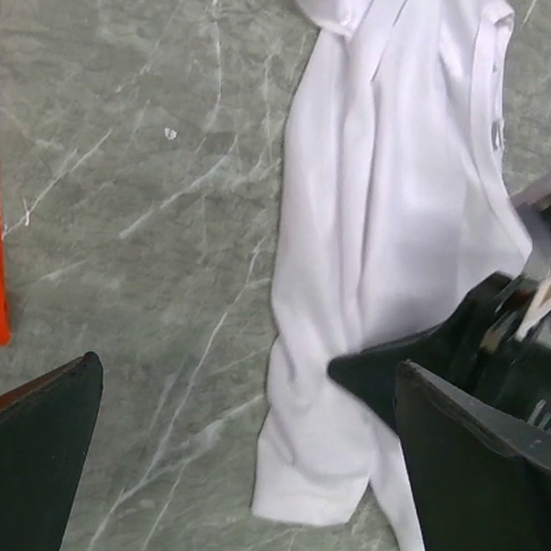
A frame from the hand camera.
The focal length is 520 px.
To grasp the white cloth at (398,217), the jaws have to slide right.
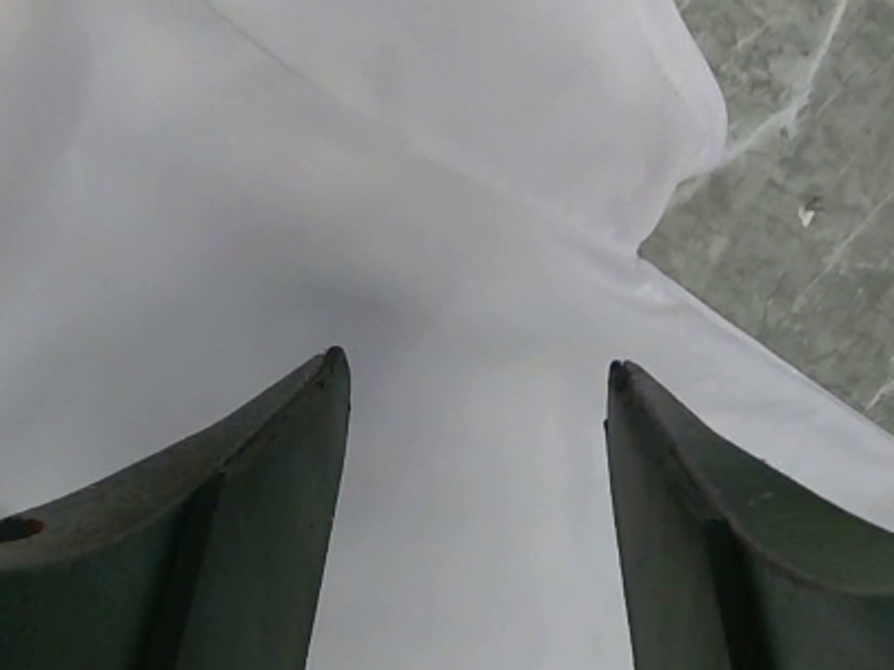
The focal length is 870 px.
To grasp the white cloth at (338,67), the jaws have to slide left.
